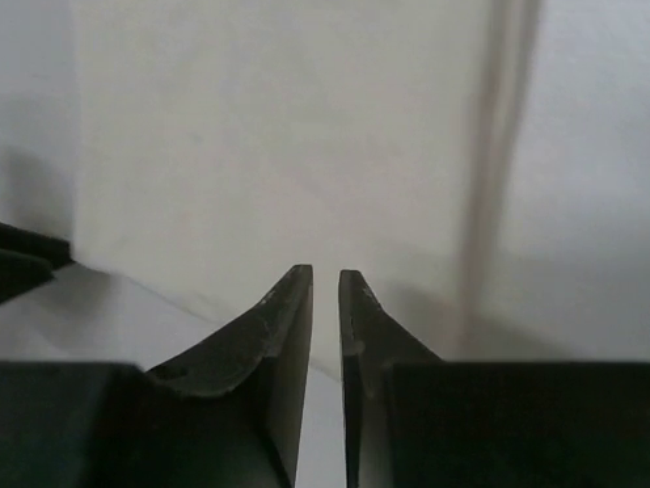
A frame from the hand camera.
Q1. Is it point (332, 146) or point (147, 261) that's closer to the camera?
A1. Point (332, 146)

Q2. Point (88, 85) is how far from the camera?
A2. 33.3 cm

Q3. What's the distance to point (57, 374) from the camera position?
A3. 3.5 cm

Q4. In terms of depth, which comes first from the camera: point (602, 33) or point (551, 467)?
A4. Point (551, 467)

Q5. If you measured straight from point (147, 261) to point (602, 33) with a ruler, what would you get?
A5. 26.2 cm

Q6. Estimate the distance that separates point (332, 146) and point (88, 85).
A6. 19.7 cm

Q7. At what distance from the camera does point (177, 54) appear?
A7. 28.1 cm

